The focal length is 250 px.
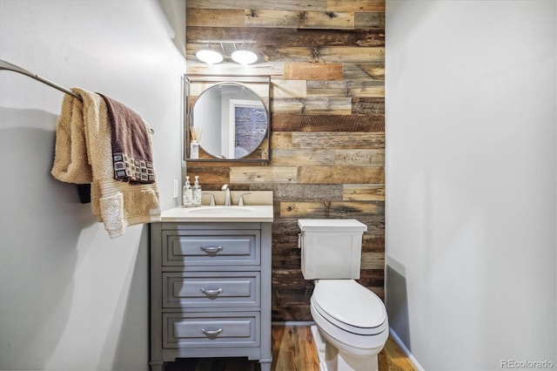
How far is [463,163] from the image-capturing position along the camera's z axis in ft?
3.67

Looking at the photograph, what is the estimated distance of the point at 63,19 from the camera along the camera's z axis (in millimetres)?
790

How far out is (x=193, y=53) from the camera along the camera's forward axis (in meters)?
1.95

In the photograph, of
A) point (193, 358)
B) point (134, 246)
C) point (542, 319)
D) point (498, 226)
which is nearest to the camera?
point (542, 319)

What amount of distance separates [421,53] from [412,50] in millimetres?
126

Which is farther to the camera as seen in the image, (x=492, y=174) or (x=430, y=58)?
(x=430, y=58)

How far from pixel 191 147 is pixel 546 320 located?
6.63ft

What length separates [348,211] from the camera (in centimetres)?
197

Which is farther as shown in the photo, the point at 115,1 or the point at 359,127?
the point at 359,127

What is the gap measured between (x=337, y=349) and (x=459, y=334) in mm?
578

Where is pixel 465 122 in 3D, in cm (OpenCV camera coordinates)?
(84, -28, 111)

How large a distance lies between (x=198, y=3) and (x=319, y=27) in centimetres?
96

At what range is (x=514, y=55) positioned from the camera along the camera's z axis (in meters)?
0.88

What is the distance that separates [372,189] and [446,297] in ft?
3.03

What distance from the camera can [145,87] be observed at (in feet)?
4.37

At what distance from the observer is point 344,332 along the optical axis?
45.3 inches

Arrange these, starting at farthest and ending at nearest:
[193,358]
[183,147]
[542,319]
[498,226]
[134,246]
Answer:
[183,147] > [193,358] > [134,246] > [498,226] > [542,319]

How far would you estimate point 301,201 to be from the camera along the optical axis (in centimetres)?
196

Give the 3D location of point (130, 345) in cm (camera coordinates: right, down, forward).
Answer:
(-72, 77, 120)

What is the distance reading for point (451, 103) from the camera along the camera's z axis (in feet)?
3.93

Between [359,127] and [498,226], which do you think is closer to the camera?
[498,226]

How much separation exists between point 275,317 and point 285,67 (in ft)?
6.45

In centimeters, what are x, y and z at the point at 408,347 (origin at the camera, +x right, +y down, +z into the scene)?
(83, 103, 157)
